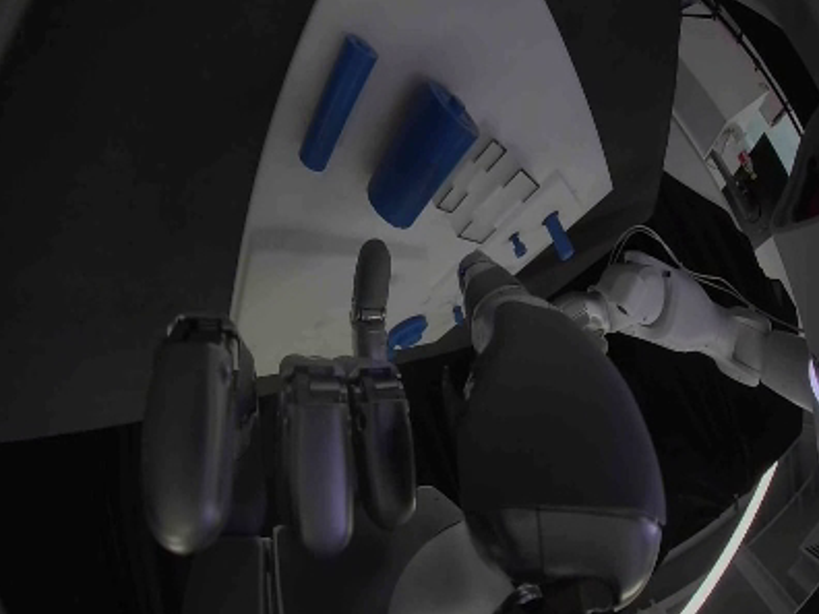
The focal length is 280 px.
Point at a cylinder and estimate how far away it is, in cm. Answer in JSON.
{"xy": [358, 58], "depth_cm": 7.6}
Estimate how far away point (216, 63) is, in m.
0.07
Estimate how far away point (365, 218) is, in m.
0.17
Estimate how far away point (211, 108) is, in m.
0.08
